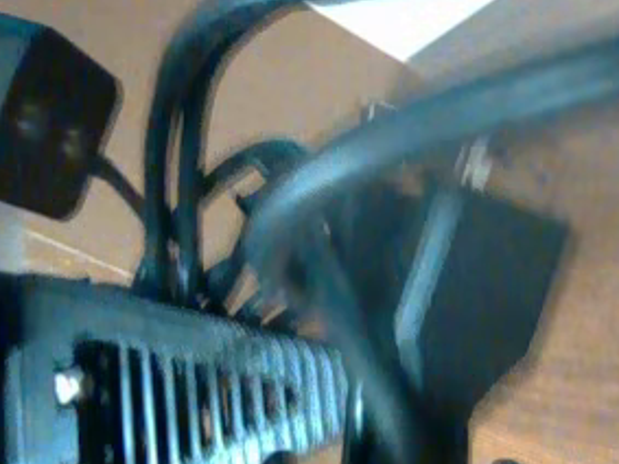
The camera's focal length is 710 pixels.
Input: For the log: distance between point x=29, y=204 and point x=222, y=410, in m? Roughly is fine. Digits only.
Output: 0.08
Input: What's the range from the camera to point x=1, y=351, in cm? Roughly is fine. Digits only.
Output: 16
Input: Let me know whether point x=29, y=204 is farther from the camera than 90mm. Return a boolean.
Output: true
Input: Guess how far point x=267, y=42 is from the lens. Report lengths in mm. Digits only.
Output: 904
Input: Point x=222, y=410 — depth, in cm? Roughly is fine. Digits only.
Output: 16
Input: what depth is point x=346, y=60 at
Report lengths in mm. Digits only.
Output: 932
